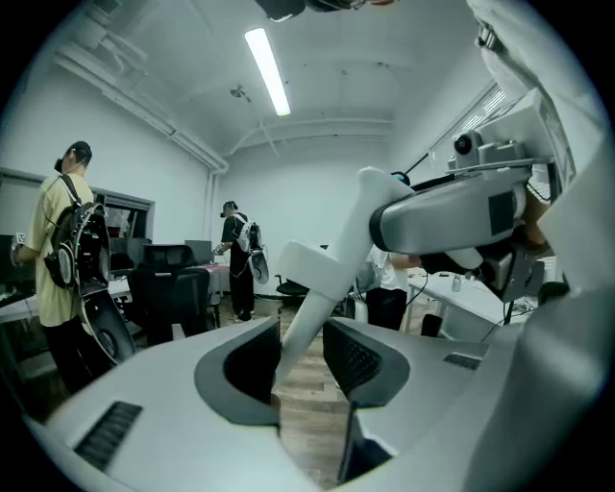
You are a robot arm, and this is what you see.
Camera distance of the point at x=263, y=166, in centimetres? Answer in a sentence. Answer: The z-distance from the camera to the point at x=263, y=166 is 285.3cm.
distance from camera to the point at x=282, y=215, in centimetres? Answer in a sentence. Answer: From the lens, the point at x=282, y=215 is about 281.6cm away.
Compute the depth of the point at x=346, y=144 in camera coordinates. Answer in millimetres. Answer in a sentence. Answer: The point at x=346, y=144 lies at roughly 2682mm from the camera.
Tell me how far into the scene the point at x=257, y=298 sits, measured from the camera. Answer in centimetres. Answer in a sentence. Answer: In camera coordinates, the point at x=257, y=298 has a depth of 293.2cm.
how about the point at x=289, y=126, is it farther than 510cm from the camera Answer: no
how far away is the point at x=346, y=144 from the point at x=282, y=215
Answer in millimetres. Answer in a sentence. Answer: The segment joining the point at x=282, y=215 and the point at x=346, y=144 has a length of 2077mm.
